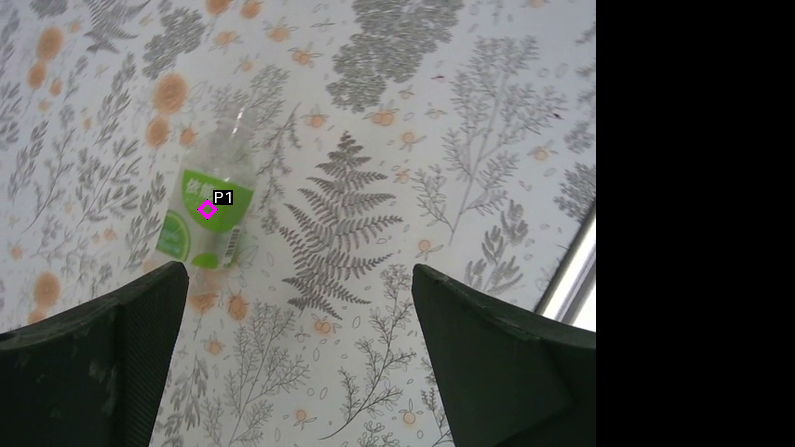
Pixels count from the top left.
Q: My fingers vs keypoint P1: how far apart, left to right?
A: left 0.072 meters
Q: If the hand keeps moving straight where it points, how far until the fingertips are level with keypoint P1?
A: 0.112 meters
